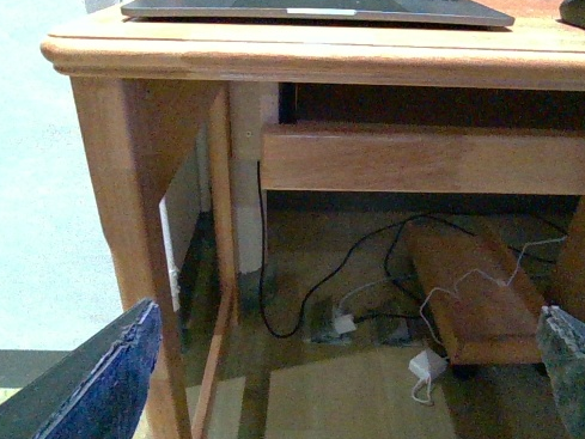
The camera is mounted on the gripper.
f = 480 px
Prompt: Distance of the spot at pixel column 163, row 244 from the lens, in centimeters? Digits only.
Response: 44.0

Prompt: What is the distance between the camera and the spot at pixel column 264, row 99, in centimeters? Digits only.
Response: 34.0

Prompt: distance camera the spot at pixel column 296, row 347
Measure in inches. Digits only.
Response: 38.5

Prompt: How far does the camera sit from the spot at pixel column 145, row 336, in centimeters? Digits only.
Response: 9.3

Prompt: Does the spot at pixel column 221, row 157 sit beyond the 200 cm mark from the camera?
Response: no

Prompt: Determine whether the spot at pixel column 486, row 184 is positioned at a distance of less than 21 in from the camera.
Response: yes

